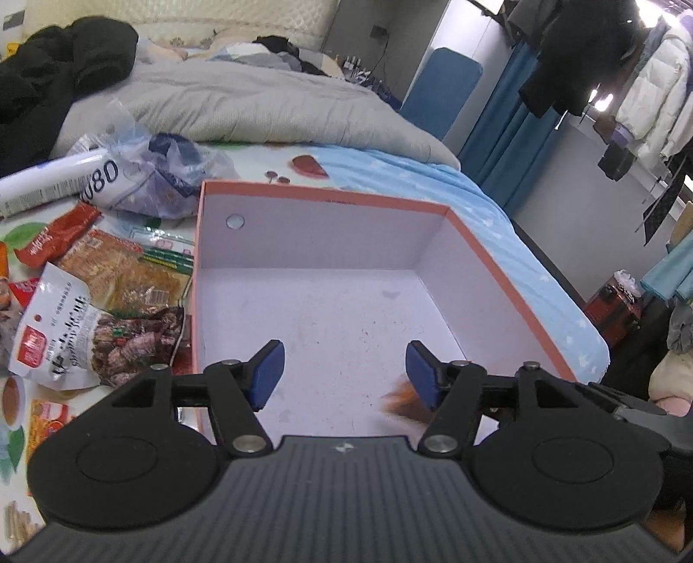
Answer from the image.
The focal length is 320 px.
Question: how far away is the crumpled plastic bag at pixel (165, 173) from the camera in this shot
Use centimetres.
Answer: It's about 34.8 centimetres away.

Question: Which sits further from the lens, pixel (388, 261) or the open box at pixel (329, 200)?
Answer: Pixel (388, 261) is deeper.

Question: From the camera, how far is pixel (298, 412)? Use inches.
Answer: I'd say 10.8 inches.

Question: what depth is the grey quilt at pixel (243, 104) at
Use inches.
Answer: It's roughly 23.5 inches from the lens.

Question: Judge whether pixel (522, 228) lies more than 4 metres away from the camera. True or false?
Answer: false

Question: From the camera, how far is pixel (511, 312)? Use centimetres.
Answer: 31.4 centimetres from the camera.

